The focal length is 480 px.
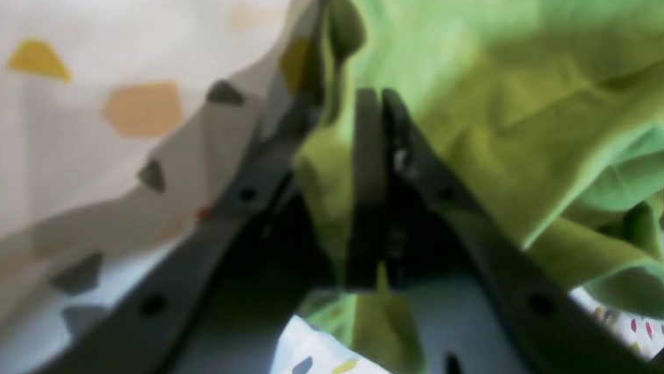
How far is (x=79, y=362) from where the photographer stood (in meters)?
0.059

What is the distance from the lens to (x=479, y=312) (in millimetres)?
69

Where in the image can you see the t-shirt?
(571,4)

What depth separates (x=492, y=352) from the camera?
0.066 metres

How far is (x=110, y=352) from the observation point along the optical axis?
0.060 m

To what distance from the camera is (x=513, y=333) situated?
6.0 centimetres
